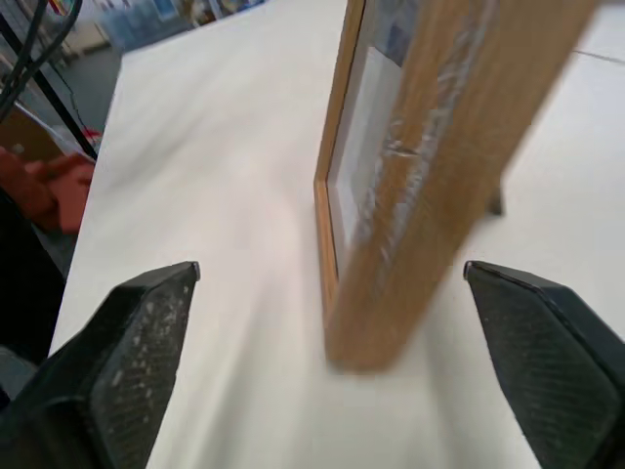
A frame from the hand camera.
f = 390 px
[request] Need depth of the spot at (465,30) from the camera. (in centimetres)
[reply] 7.3 cm.
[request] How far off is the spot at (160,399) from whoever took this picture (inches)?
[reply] 2.9 in.
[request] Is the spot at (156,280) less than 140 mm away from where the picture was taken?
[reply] Yep.
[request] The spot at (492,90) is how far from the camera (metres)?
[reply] 0.079 m.
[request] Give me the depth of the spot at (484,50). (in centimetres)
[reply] 7.4 cm.
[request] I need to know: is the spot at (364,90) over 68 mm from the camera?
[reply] Yep.
